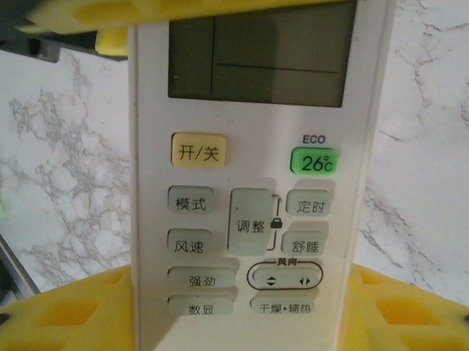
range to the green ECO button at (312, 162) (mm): 68
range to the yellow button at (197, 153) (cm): 6.6
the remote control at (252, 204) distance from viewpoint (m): 0.070
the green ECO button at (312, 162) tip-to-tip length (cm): 1.0
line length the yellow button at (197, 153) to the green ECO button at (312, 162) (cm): 2.4
